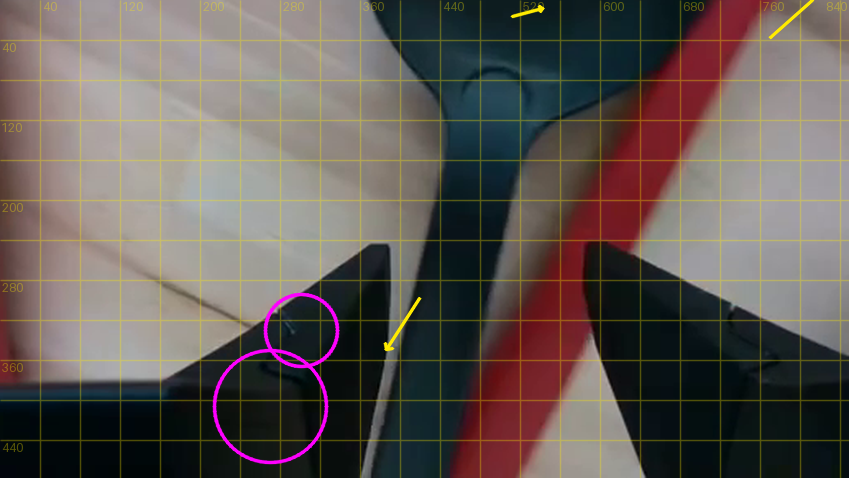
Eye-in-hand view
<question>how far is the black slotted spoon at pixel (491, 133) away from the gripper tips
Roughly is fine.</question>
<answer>3 centimetres</answer>
